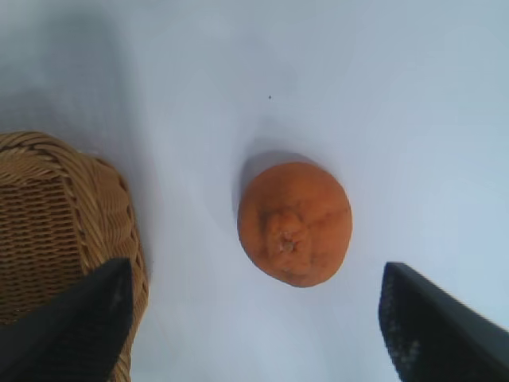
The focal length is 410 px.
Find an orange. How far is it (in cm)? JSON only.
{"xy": [294, 222], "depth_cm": 25.6}
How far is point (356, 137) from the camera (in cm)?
28.6
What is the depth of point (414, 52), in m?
0.272
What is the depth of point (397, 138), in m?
0.281
